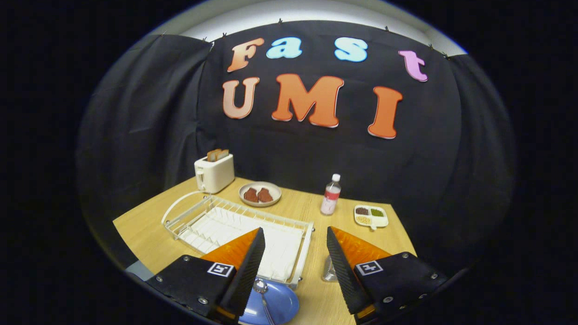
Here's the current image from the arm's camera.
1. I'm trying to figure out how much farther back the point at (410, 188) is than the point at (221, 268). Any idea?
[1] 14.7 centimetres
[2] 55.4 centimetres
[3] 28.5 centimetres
[2]
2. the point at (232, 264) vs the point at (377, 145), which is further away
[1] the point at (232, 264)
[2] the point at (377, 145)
[2]
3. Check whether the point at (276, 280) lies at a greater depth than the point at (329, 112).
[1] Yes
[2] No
[2]
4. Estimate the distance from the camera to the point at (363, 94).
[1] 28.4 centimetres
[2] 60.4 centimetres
[2]
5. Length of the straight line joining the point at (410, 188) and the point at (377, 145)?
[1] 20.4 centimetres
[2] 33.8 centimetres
[2]
